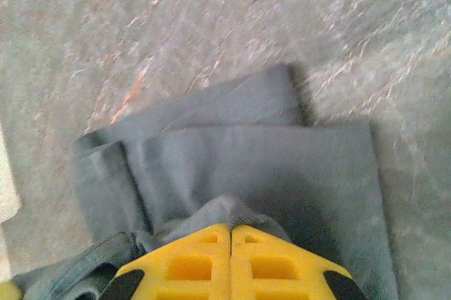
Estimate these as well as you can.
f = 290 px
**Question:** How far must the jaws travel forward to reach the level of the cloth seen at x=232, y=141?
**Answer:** roughly 6.8cm

